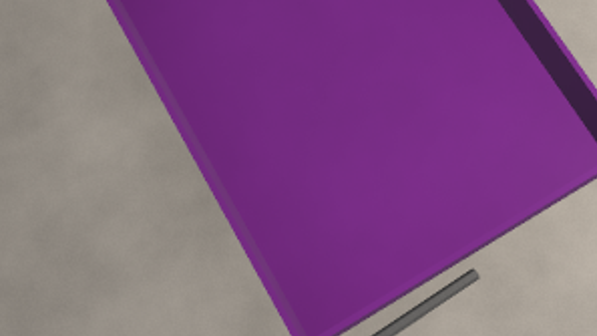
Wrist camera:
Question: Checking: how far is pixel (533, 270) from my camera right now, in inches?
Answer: Approx. 12.5 in

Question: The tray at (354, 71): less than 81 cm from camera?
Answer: Yes

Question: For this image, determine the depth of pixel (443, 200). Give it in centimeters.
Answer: Approx. 32.5 cm

